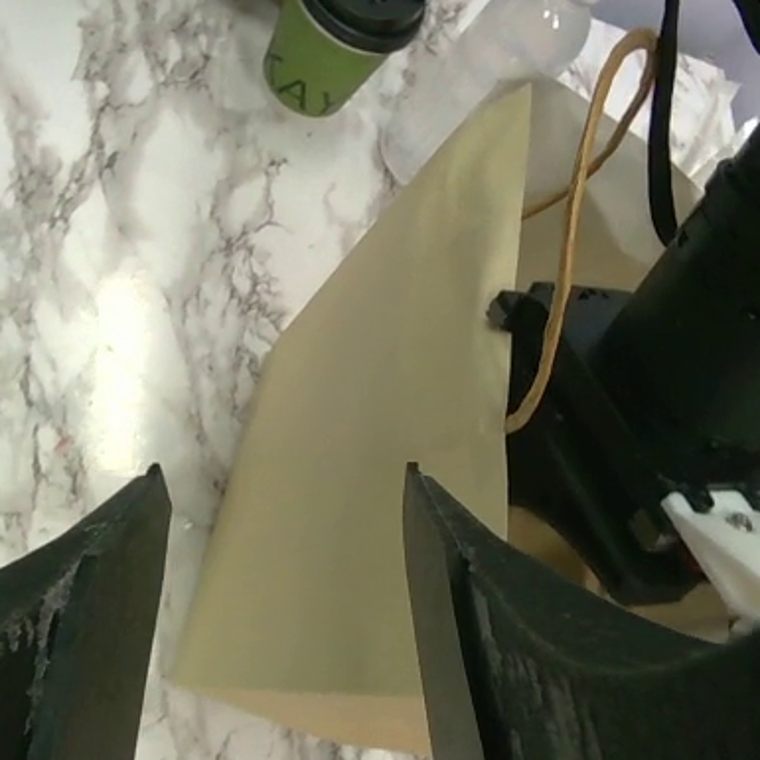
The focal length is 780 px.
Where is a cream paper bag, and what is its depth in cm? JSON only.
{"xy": [385, 376], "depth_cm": 28.5}
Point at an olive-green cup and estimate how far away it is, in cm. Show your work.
Pixel: (352, 10)
Endpoints: (284, 3), (411, 40)
Apparent span = √((411 - 284)² + (40 - 3)²) = 132 px
Actual span ≈ 8.3 cm
Distance = focal length · actual span / apparent span = 780 · 8.3 / 132 = 49.0 cm
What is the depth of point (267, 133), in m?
0.554
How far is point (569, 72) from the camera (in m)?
0.704
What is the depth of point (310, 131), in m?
0.570
